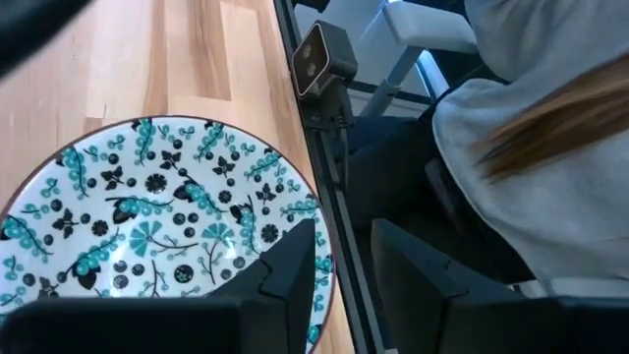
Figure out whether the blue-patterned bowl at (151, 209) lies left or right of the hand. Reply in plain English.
Relative to the gripper, the blue-patterned bowl at (151, 209) is on the left.
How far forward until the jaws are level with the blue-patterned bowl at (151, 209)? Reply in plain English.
Along the gripper's pointing direction, the blue-patterned bowl at (151, 209) lies ahead of the fingertips by 1.3 in.
